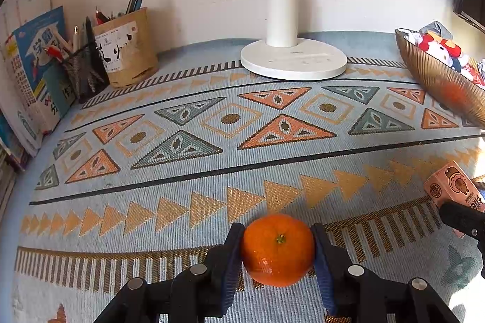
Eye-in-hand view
For a 0.08 m opening, is the orange mandarin narrow enough? True or false? true
Which is closer: the orange mandarin, the patterned cloth? orange mandarin
Now find how far the box at [450, 181] is from the patterned cloth at [242, 157]. Use meters. 0.169
